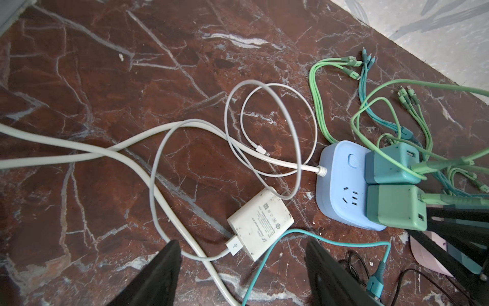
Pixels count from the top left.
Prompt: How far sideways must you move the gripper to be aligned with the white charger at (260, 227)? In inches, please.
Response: Maybe 0.7 in to the right.

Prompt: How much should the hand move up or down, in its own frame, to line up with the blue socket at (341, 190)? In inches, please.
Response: The up/down offset of the blue socket at (341, 190) from the tool axis, in the gripper's own frame, is 1.8 in down.

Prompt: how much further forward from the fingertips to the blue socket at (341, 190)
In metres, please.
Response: Something like 0.106 m.

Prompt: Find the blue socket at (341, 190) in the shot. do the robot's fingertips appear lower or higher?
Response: The robot's fingertips are lower in the shot.

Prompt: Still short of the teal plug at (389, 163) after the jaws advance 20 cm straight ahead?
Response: No.

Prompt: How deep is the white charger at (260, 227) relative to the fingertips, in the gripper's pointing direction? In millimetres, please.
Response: Something like 64 mm.

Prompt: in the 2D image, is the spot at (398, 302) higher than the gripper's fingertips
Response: No.

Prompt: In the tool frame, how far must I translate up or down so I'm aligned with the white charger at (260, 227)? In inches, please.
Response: For the arm to point straight at the white charger at (260, 227), its up/down shift in the tool frame is 2.2 in down.

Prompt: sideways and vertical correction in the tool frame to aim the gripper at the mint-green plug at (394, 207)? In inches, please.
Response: To line the gripper up with the mint-green plug at (394, 207) in its own frame, it should move 6.5 in to the right and 1.8 in down.

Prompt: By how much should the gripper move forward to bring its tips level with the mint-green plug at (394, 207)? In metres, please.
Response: Roughly 0.077 m.

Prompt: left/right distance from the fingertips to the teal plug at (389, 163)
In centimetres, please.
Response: 17.0 cm to the right to line up with the teal plug at (389, 163).

